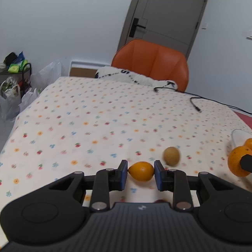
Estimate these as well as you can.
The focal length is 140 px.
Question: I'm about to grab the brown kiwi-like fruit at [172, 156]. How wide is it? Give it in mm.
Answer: 27 millimetres wide.

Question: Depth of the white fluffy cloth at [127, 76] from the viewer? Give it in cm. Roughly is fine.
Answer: Depth: 75 centimetres.

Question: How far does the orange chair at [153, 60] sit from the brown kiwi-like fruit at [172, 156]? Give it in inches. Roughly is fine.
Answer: Approximately 31 inches.

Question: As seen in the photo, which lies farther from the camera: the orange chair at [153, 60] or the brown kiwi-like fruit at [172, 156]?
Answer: Looks like the orange chair.

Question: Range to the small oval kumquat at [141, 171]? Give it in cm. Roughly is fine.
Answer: Looks like 14 centimetres.

